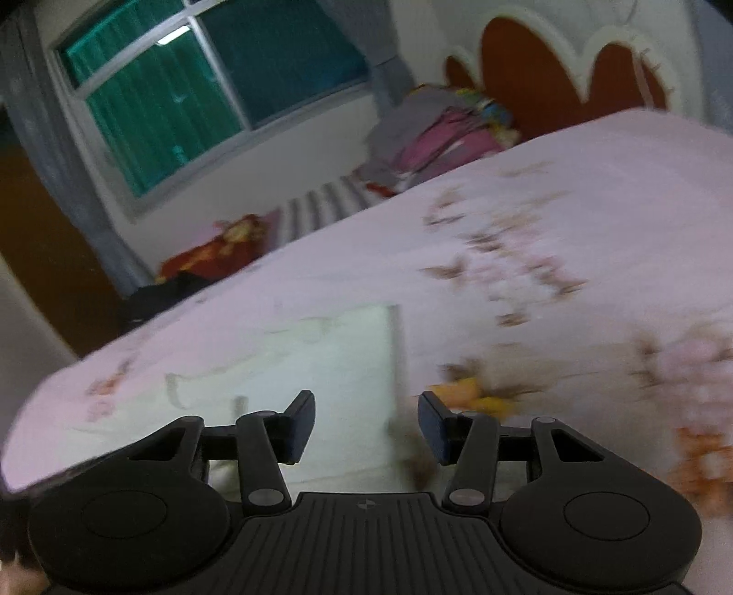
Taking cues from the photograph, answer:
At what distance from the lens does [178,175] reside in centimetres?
157.0

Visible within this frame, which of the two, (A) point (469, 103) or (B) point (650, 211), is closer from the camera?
(B) point (650, 211)

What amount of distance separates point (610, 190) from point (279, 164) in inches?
66.42

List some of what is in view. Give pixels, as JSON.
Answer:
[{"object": "green-tinted window", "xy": [183, 92]}]

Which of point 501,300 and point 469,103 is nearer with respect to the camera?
point 501,300

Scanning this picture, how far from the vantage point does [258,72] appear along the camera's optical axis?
4.608ft

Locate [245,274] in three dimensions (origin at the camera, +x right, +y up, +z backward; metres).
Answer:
(-0.194, 0.070, -0.518)

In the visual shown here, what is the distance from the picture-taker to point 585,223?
0.305 m

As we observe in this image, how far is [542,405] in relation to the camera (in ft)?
0.650

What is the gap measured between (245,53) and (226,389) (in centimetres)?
186.2

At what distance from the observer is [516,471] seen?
0.520 feet

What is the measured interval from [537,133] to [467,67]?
54.3cm

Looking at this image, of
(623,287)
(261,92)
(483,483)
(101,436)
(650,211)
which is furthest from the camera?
(261,92)

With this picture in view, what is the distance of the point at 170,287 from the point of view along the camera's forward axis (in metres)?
1.089

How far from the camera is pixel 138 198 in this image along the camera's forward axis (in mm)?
1558

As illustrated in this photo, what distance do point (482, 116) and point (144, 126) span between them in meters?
1.735

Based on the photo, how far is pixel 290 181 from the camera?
1.726 metres

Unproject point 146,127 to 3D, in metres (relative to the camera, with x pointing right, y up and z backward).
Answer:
(-1.229, 1.066, -1.389)
